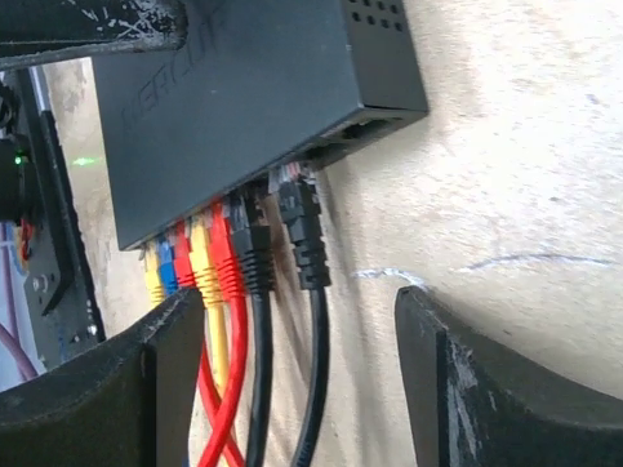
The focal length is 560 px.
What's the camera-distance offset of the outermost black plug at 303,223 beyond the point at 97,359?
6.9 cm.
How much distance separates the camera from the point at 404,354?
13.5 cm.
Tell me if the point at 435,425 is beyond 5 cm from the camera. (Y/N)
Y.
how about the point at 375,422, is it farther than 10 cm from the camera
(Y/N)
Y.
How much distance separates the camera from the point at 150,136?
21.7 cm.
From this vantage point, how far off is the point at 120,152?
24.0 cm.
